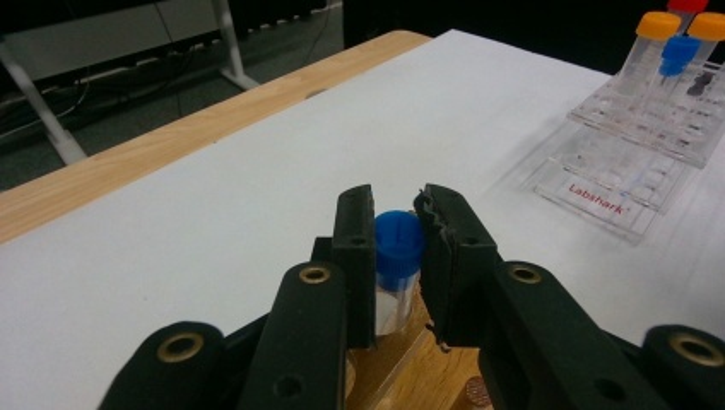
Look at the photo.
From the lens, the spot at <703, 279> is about 9.3 inches away.
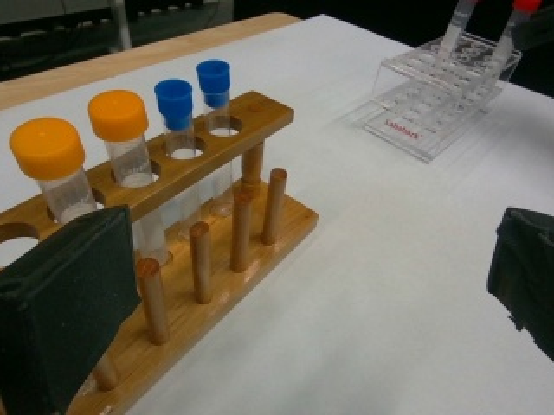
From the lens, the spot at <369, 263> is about 10.3 inches away.
